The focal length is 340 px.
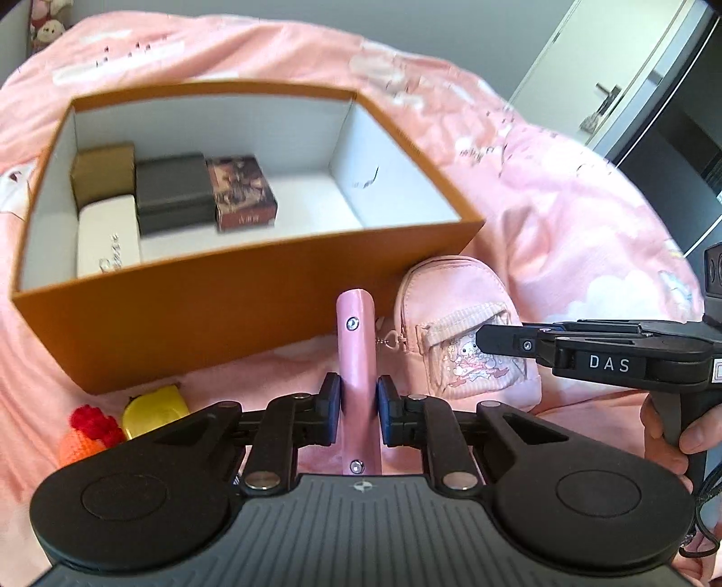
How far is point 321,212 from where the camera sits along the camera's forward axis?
0.351 meters

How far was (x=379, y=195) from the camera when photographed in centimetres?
33.0

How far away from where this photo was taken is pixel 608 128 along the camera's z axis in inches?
57.49

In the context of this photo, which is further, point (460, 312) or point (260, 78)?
point (260, 78)

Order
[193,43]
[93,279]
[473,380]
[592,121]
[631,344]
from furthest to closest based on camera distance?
[592,121] > [193,43] > [473,380] > [631,344] > [93,279]

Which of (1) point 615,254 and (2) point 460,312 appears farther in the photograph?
(1) point 615,254

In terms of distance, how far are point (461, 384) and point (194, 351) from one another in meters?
0.169

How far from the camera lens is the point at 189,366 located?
0.203m

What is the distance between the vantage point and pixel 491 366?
204 millimetres

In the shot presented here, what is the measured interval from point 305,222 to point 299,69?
0.307 m

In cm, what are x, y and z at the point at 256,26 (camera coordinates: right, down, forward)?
(-17.2, -44.9, 39.2)

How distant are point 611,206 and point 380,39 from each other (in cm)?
198.7

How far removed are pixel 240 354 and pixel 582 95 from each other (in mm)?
2481

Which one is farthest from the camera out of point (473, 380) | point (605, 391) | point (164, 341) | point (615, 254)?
point (615, 254)

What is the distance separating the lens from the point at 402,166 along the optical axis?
295 mm

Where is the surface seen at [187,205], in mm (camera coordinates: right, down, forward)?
(-151, -84, 256)

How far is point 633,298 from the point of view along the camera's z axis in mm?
250

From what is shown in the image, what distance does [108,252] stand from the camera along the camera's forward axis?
7.85 inches

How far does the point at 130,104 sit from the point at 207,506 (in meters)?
0.309

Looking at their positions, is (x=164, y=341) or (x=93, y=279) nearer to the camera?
(x=93, y=279)

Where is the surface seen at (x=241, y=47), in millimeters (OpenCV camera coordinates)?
(-189, -399, 389)

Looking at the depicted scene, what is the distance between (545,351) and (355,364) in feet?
0.354

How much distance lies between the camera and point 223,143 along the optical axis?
295mm
